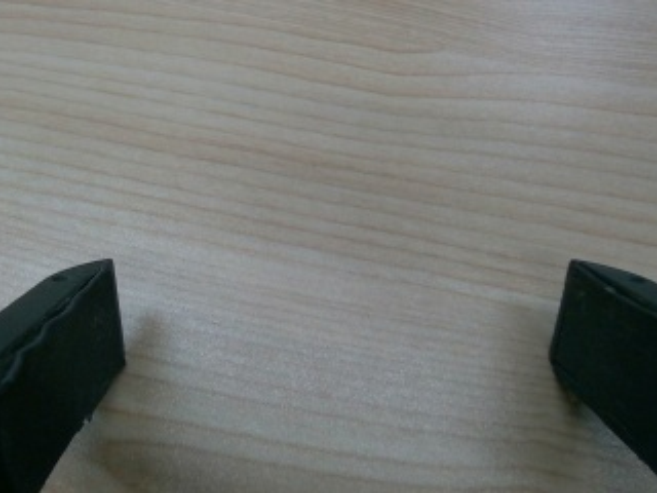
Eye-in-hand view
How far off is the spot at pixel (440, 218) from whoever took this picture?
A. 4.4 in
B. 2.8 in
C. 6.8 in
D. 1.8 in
A
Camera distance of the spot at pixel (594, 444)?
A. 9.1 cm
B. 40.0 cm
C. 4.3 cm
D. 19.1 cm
A
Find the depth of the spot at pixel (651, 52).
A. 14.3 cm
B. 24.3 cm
A
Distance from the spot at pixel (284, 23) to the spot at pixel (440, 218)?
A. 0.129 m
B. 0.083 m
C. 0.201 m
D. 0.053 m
B
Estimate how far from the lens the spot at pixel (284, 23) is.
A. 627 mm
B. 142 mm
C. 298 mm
B
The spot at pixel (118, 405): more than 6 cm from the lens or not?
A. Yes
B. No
A
